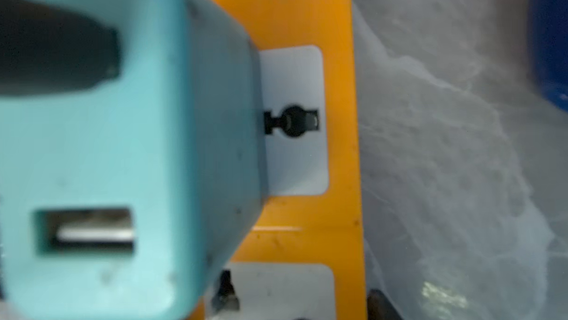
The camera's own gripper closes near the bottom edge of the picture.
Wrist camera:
Image up/down needed from the gripper's centerline for the teal adapter at pixel (97, 145): up
L/R offset from the fingertips to the teal adapter at pixel (97, 145) (mm; use signs: + is right): -20
depth reading for the teal adapter at pixel (97, 145) (mm): 34
